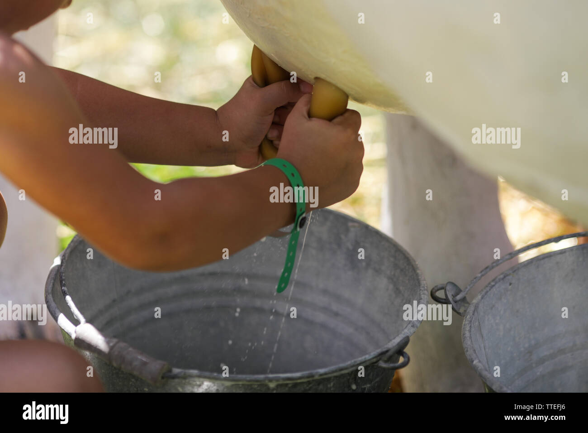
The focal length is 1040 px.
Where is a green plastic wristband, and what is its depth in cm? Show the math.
Position in the image: (297, 220)
Opposite edges: (282, 291), (290, 164)
Size in pixels = sqrt((290 - 282)**2 + (291 - 164)**2) = 127 px
True size ~ 9.3 cm
Distance from the camera = focal length * true size / size in pixels = 1040 * 9.3 / 127 = 76.2 cm
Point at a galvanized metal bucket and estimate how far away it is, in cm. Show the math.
Position in the image: (245, 315)
Opposite edges: (60, 324), (424, 304)
Size in pixels = sqrt((424 - 60)**2 + (324 - 304)**2) = 365 px
True size ~ 34.3 cm
Distance from the camera = focal length * true size / size in pixels = 1040 * 34.3 / 365 = 97.7 cm
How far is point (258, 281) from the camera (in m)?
1.012
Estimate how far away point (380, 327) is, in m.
0.941
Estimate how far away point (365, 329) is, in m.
0.963
